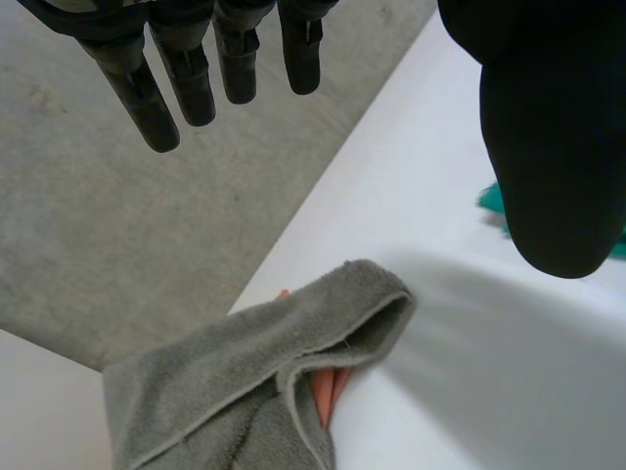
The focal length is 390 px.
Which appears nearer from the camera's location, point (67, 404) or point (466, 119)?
point (466, 119)

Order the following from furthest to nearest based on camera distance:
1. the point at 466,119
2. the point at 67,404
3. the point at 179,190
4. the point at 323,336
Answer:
the point at 179,190, the point at 67,404, the point at 466,119, the point at 323,336

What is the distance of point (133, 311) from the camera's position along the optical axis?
629mm

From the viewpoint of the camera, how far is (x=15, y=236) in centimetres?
56.0

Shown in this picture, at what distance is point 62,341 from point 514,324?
65.5 cm

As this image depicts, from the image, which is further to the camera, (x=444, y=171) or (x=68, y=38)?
(x=68, y=38)

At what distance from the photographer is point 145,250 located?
61.9cm

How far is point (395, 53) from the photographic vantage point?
2.273 ft

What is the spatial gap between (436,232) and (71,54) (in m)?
0.566

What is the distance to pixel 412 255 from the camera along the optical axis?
0.319 m

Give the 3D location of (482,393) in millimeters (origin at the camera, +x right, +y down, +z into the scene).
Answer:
(88, 81, 200)

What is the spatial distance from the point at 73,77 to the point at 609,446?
27.05 inches

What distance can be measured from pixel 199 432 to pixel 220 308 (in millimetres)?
391

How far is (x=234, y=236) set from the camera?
2.162 feet

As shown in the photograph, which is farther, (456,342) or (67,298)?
(67,298)

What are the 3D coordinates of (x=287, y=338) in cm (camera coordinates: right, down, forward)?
(-2.2, 8.1, 31.1)

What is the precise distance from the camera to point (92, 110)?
22.18 inches

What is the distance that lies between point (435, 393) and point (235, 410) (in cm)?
15.4

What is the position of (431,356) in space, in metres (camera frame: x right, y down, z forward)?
(0.074, 0.074, 0.240)

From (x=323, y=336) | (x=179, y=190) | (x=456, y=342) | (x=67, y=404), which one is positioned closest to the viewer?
(x=456, y=342)

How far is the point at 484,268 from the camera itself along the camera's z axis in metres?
0.248

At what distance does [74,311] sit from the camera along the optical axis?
0.602 metres

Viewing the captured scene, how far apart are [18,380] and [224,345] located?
36.9cm
